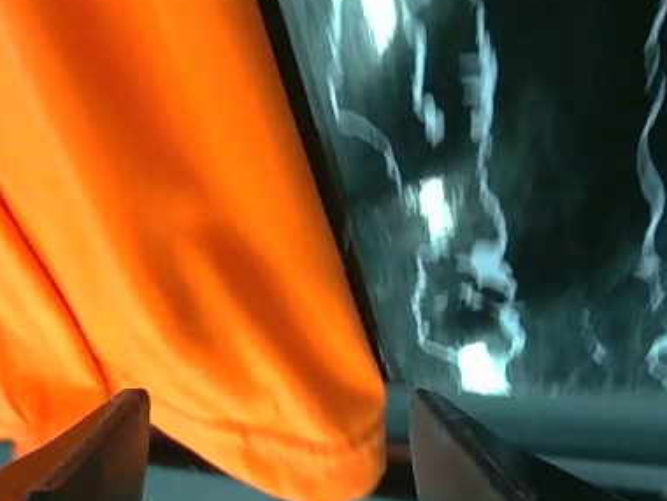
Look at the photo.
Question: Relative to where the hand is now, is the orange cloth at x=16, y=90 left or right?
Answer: Left.

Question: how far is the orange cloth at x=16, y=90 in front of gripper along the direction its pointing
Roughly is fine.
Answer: 0.06 metres.

